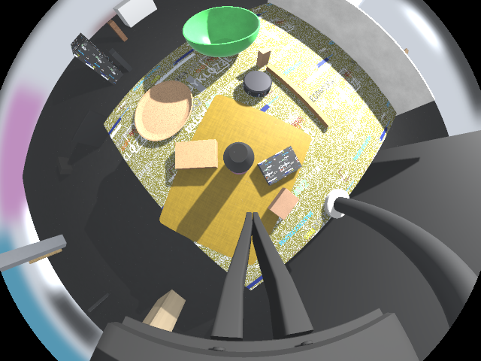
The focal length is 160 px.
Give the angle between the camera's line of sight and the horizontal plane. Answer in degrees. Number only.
89
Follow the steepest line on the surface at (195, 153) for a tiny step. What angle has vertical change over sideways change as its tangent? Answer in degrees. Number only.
0
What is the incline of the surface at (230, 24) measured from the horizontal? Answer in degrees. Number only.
55
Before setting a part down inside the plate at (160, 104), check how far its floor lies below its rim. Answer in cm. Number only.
1.2
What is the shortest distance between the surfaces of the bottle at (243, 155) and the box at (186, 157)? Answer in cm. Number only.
2.8
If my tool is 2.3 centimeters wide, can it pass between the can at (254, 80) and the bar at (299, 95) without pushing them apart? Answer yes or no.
Yes.
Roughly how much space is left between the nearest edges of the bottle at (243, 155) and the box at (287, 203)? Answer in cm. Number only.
10.5
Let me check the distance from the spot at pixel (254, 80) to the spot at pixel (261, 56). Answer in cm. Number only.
9.0
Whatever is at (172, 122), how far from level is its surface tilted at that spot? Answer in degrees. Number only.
0
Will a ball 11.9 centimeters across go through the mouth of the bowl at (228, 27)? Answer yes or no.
Yes.
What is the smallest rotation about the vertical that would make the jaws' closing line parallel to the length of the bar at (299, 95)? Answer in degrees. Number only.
46
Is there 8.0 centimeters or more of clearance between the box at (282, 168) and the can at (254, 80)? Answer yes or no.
Yes.
